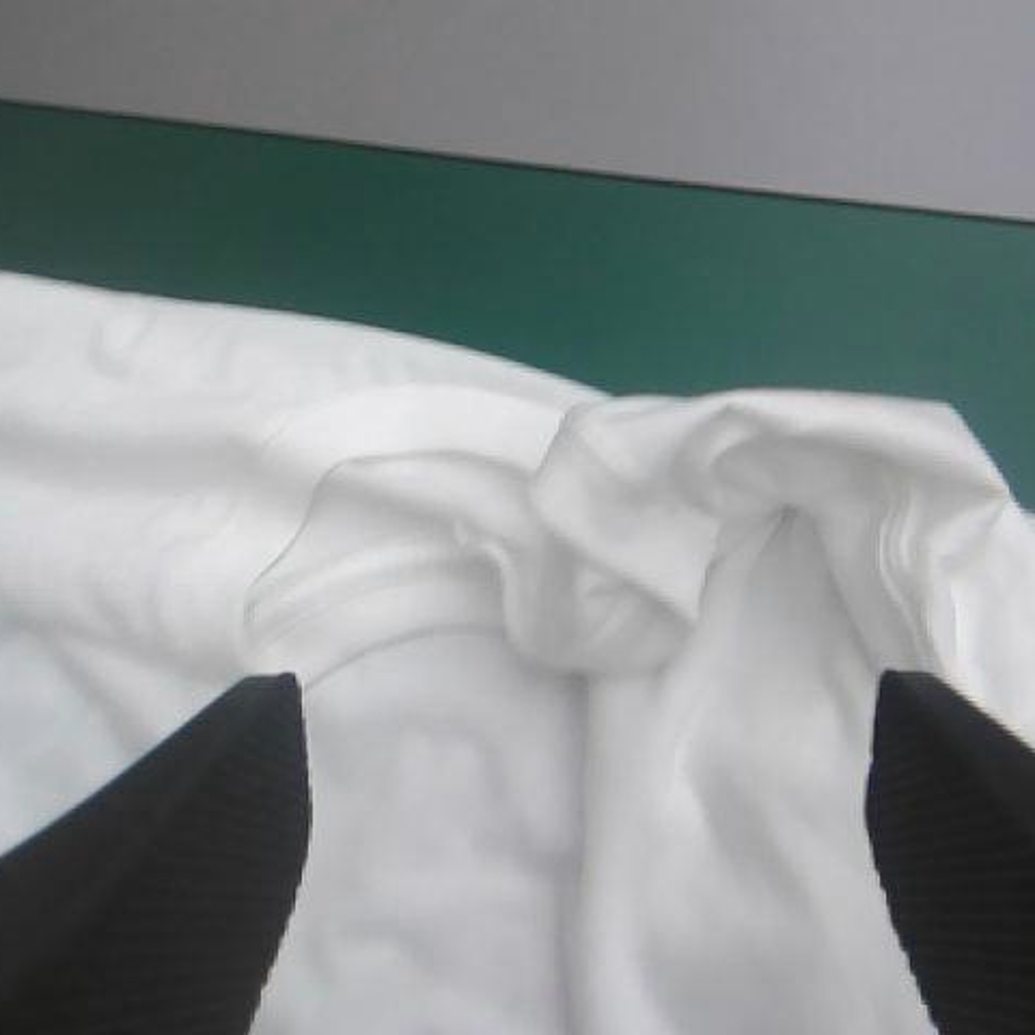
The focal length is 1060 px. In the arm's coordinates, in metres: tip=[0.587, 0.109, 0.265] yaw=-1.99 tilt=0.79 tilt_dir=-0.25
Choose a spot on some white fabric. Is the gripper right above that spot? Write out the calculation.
White fabric: at (587, 630)
Spot straight below the gripper: (677, 855)
Error right in the picture: about -0.022 m
Error up in the picture: about 0.057 m
Picture right, in the arm's axes = (cos(yaw), sin(yaw)) = (cos(-1.99), sin(-1.99)) = (-0.407, -0.913)
Picture up, in the arm's axes = (-sin(yaw), cos(yaw)) = (0.913, -0.407)
Move = error right * picture right + error up * picture up = -0.022 * (-0.407, -0.913) + 0.057 * (0.913, -0.407) = (0.061, -0.003) m
Goal = tip + move = (0.587, 0.109) + (0.061, -0.003) = (0.648, 0.106) m
Length of the move = sqrt(0.061^2 + (-0.003)^2) = 0.061 m
Lined up (within 0.02 m)? 0.061 >= 0.02, so no
